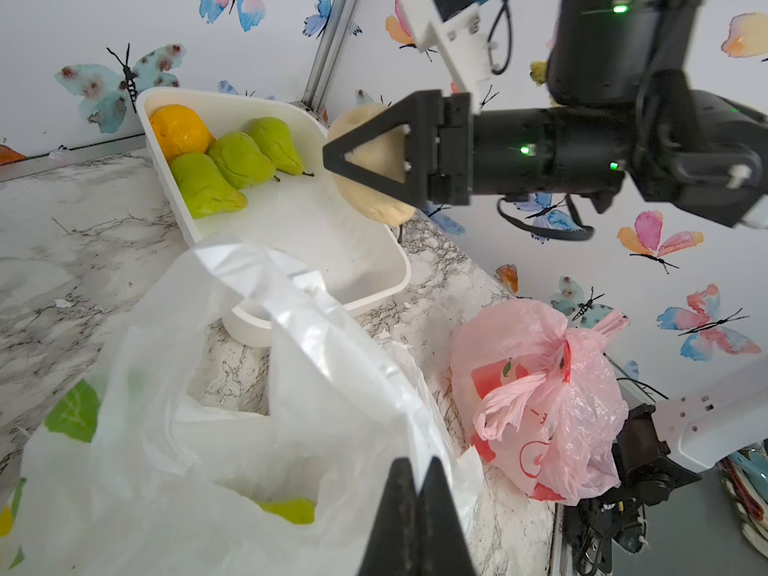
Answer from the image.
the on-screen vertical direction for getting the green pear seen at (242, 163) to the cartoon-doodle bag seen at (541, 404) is down
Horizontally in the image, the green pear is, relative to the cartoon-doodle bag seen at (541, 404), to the left.
